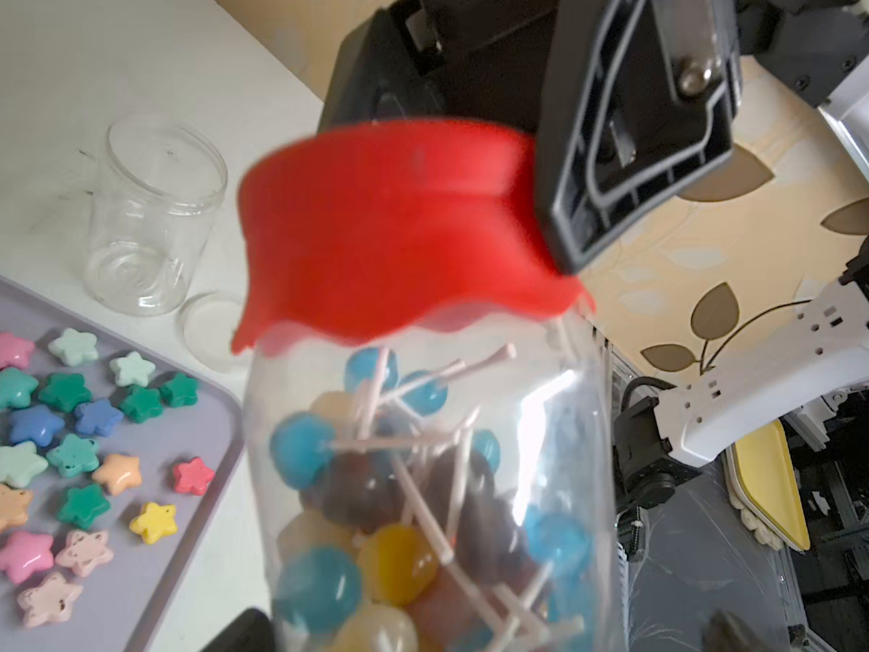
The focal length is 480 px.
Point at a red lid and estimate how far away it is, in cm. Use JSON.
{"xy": [393, 232], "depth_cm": 7.7}
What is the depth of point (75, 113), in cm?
38.7
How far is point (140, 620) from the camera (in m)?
0.268
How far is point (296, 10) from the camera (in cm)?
60.9
